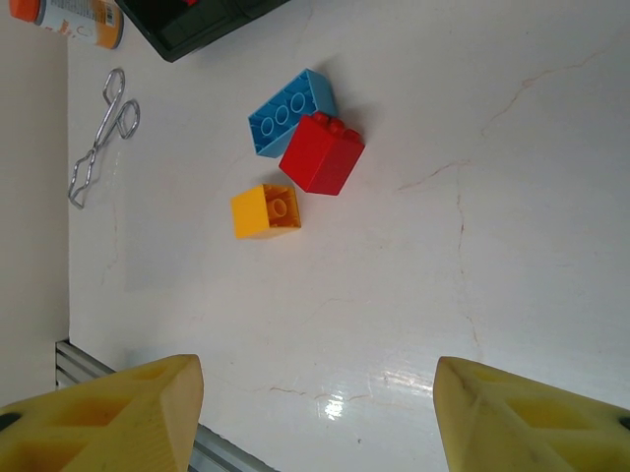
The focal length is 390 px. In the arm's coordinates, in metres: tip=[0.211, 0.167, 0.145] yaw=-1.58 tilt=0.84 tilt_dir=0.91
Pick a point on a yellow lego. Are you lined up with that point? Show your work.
Yellow lego: at (266, 211)
Going straight down, the gripper lands at: (494, 304)
Gap right in the picture ≈ -0.139 m
Gap up in the picture ≈ 0.050 m
Picture right, in the arm's axes = (cos(yaw), sin(yaw)) = (cos(-1.58), sin(-1.58)) = (-0.009, -1.000)
Picture up, in the arm's axes = (-sin(yaw), cos(yaw)) = (1.000, -0.009)
Move = gap right * picture right + gap up * picture up = -0.139 * (-0.009, -1.000) + 0.050 * (1.000, -0.009) = (0.051, 0.139) m
Goal = tip + move = (0.211, 0.167) + (0.051, 0.139) = (0.262, 0.306) m
Distance to move = sqrt(0.051^2 + 0.139^2) = 0.148 m
Lined up (within 0.02 m)? 0.148 >= 0.02, so no
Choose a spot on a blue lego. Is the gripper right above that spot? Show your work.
Blue lego: at (307, 95)
Going straight down, the gripper lands at: (494, 304)
Gap right in the picture ≈ -0.111 m
Gap up in the picture ≈ 0.126 m
Picture right, in the arm's axes = (cos(yaw), sin(yaw)) = (cos(-1.58), sin(-1.58)) = (-0.009, -1.000)
Picture up, in the arm's axes = (-sin(yaw), cos(yaw)) = (1.000, -0.009)
Move = gap right * picture right + gap up * picture up = -0.111 * (-0.009, -1.000) + 0.126 * (1.000, -0.009) = (0.127, 0.110) m
Goal = tip + move = (0.211, 0.167) + (0.127, 0.110) = (0.338, 0.277) m
Distance to move = sqrt(0.127^2 + 0.110^2) = 0.168 m
Lined up (within 0.02 m)? 0.168 >= 0.02, so no
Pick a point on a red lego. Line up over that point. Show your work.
Red lego: at (325, 149)
Going straight down, the gripper lands at: (494, 304)
Gap right in the picture ≈ -0.086 m
Gap up in the picture ≈ 0.084 m
Picture right, in the arm's axes = (cos(yaw), sin(yaw)) = (cos(-1.58), sin(-1.58)) = (-0.009, -1.000)
Picture up, in the arm's axes = (-sin(yaw), cos(yaw)) = (1.000, -0.009)
Move = gap right * picture right + gap up * picture up = -0.086 * (-0.009, -1.000) + 0.084 * (1.000, -0.009) = (0.085, 0.085) m
Goal = tip + move = (0.211, 0.167) + (0.085, 0.085) = (0.296, 0.252) m
Distance to move = sqrt(0.085^2 + 0.085^2) = 0.120 m
Lined up before moving (within 0.02 m)? 0.120 >= 0.02, so no
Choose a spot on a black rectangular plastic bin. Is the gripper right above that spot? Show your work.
Black rectangular plastic bin: at (178, 29)
Going straight down, the gripper lands at: (494, 304)
Gap right in the picture ≈ -0.240 m
Gap up in the picture ≈ 0.208 m
Picture right, in the arm's axes = (cos(yaw), sin(yaw)) = (cos(-1.58), sin(-1.58)) = (-0.009, -1.000)
Picture up, in the arm's axes = (-sin(yaw), cos(yaw)) = (1.000, -0.009)
Move = gap right * picture right + gap up * picture up = -0.240 * (-0.009, -1.000) + 0.208 * (1.000, -0.009) = (0.210, 0.238) m
Goal = tip + move = (0.211, 0.167) + (0.210, 0.238) = (0.421, 0.405) m
Distance to move = sqrt(0.210^2 + 0.238^2) = 0.317 m
Lined up (within 0.02 m)? 0.317 >= 0.02, so no
